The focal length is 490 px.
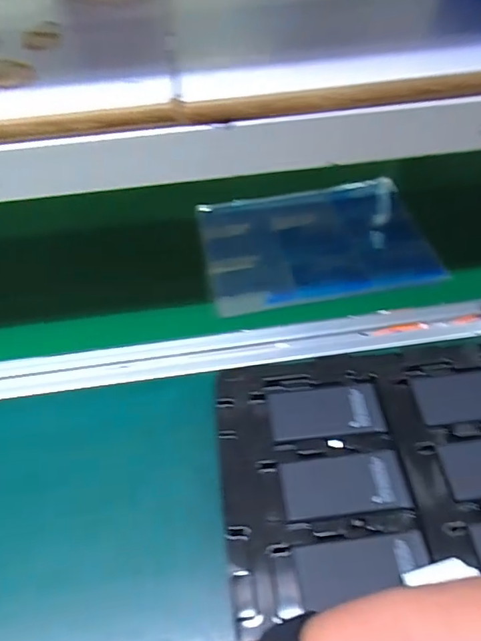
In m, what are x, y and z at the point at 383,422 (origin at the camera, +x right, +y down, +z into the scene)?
(0.111, 0.080, 0.383)

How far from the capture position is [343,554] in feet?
1.07

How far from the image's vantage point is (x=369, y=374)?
1.332ft

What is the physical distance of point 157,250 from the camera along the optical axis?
0.66 meters

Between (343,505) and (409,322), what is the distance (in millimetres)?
206

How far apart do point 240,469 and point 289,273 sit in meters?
0.24

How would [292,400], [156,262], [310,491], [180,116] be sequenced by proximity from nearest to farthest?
[180,116], [310,491], [292,400], [156,262]

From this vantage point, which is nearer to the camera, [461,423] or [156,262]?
[461,423]

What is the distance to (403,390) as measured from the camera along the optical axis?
0.40 metres

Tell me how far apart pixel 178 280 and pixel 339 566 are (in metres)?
0.43

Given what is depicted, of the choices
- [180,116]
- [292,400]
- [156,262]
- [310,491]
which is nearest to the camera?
[180,116]

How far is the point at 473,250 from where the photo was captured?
2.123ft

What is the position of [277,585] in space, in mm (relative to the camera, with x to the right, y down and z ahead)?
(24, 171, 317)

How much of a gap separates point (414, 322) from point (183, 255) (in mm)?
316

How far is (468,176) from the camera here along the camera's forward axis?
0.63 m

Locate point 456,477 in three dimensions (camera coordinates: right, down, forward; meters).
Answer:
(0.157, 0.114, 0.357)

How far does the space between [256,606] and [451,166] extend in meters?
0.58

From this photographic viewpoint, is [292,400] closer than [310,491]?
No

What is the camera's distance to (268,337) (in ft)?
1.56

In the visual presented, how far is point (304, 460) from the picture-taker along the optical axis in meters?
0.37

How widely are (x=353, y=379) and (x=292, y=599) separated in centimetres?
16.9

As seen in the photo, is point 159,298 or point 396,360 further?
point 159,298

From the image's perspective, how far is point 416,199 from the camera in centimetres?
69.7
